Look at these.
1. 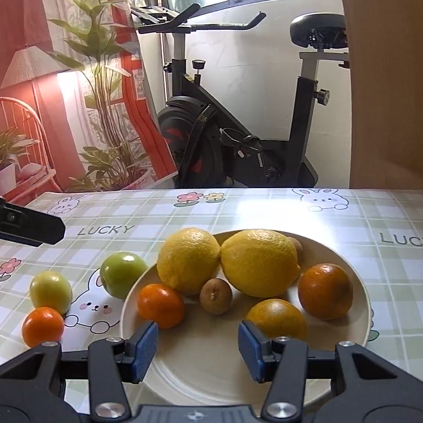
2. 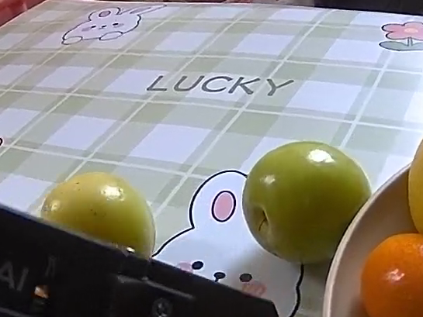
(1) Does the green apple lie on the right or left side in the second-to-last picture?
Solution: left
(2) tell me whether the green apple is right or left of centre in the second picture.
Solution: right
